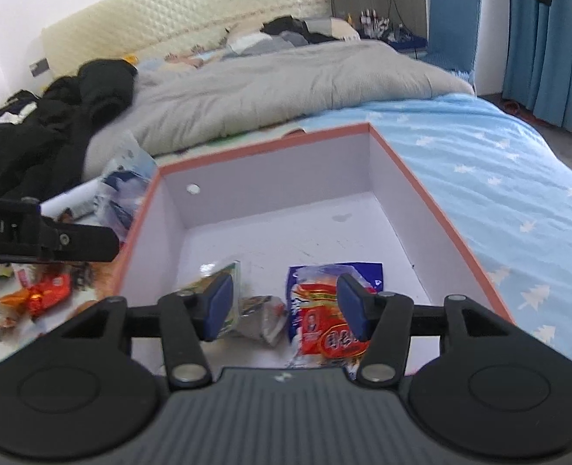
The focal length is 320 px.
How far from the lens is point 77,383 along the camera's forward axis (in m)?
0.05

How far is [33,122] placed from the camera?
2.136 ft

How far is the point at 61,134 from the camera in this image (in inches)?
25.27

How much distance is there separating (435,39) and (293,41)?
0.85m

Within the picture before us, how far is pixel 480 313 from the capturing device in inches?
3.04

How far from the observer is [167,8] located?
1390 millimetres

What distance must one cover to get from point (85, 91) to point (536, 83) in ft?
7.53

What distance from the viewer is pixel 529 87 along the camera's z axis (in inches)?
57.98

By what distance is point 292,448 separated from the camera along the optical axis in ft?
0.14

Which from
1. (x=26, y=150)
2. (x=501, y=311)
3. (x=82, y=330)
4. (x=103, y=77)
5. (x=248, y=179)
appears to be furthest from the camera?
(x=103, y=77)

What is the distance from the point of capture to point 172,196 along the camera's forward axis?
1.457 feet

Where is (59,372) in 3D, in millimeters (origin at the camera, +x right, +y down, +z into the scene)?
(-46, 30, 50)

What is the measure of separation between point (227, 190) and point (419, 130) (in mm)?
402

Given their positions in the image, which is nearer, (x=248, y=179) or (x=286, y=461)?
(x=286, y=461)

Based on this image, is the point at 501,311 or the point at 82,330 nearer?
the point at 82,330

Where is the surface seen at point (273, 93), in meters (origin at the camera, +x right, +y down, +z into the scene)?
(-0.028, -0.315, 0.682)

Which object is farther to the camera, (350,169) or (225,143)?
(225,143)

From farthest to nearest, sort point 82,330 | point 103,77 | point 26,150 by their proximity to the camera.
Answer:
point 103,77 > point 26,150 > point 82,330

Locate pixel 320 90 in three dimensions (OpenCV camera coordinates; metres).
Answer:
(0.079, -0.321, 0.676)

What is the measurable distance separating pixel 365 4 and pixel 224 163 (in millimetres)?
1818

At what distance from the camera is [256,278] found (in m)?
0.39

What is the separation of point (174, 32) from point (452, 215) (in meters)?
1.77

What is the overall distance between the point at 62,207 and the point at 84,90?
374mm
